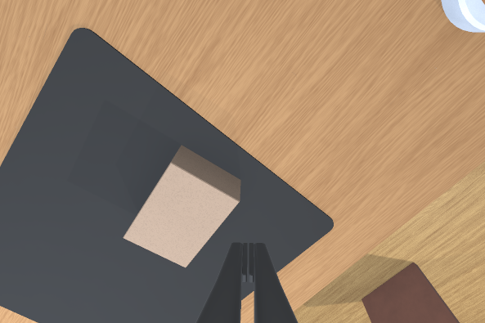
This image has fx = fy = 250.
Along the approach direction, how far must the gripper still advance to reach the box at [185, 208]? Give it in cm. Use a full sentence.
Along where the gripper points, the separation between its tips and the box at [185, 208] is 11.4 centimetres.
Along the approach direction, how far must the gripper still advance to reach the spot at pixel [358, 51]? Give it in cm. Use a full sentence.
Along where the gripper points, the separation between its tips and the spot at pixel [358, 51] is 15.9 centimetres.
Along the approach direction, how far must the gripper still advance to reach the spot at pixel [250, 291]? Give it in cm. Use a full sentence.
Along where the gripper points, the separation between its tips and the spot at pixel [250, 291] is 16.1 centimetres.
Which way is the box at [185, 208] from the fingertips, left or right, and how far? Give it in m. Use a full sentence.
The sideways correction needed to align the end effector with the box at [185, 208] is 0.067 metres left.
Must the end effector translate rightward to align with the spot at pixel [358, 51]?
yes
